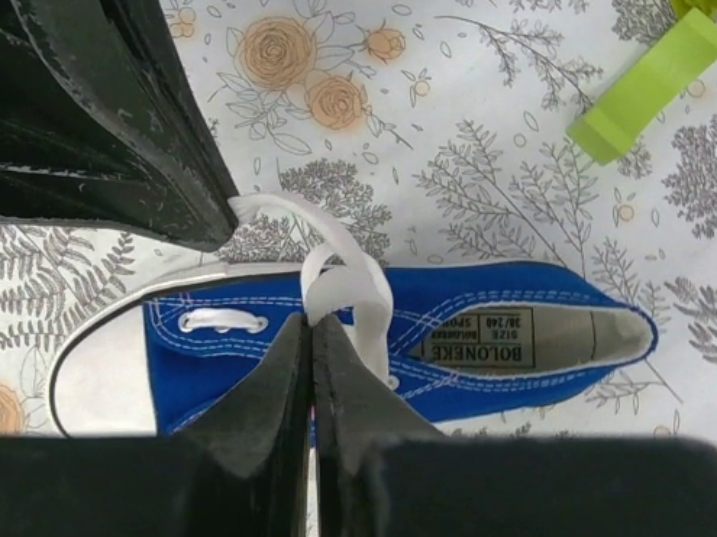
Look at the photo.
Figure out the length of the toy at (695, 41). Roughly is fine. About 8 centimeters.
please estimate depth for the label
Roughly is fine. About 29 centimeters.
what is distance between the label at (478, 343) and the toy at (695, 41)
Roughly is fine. About 17 centimeters.
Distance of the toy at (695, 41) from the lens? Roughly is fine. About 29 centimeters.
